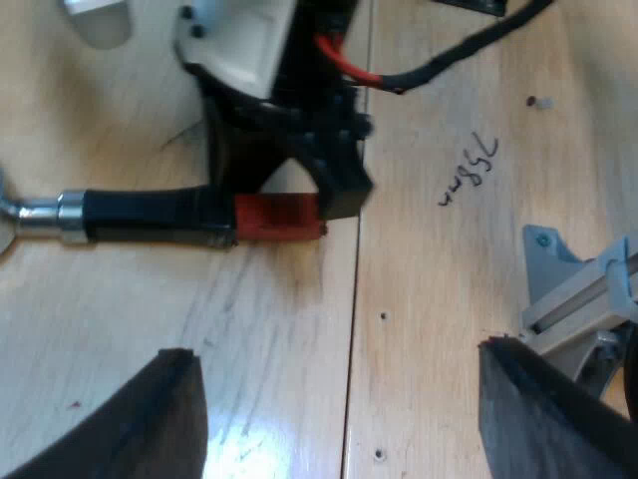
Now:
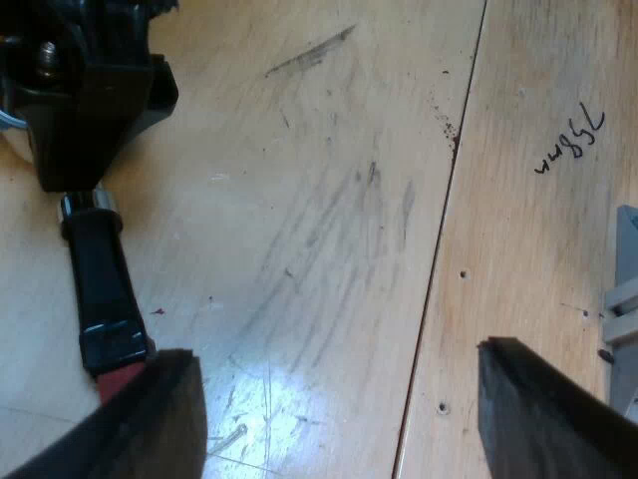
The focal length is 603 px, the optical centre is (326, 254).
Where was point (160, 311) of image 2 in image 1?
[77, 404]
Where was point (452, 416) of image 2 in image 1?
[389, 462]
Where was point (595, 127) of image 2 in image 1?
[490, 153]
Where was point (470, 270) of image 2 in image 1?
[389, 311]
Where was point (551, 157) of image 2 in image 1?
[452, 188]
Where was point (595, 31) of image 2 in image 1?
[478, 63]
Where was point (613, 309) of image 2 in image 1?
[532, 328]
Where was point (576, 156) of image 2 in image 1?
[476, 184]
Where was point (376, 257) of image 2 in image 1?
[295, 313]
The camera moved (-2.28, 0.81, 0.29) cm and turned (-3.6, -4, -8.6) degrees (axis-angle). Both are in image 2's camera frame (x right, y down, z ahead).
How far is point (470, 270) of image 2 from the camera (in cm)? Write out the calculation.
In image 1: (389, 311)
Lens distortion: small
Corrected for the turn = (389, 311) rotated by (3.6, 4, 8.6) degrees = (425, 285)
Parallax in x = 425 − 470 = -45 px
Pixels from centre = 425 − 326 = 99 px
Depth = (focal length × move right − pixels from centre × move ahead) ÷ parallax = (603 × (-2.28) − 99 × 0.29) ÷ (-45) = (-1374.84 − 28.71) ÷ (-45) = -1403.55 ÷ (-45) = 31.2 cm
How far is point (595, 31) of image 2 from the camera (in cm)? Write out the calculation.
In image 1: (478, 63)
Lens distortion: small
Corrected for the turn = (478, 63) rotated by (3.6, 4, 8.6) degrees = (559, 45)
Parallax in x = 559 − 595 = -36 px
Pixels from centre = 559 − 326 = 233 px
Depth = (focal length × move right − pixels from centre × move ahead) ÷ parallax = (603 × (-2.28) − 233 × 0.29) ÷ (-36) = (-1374.84 − 67.57) ÷ (-36) = -1442.41 ÷ (-36) = 40.1 cm
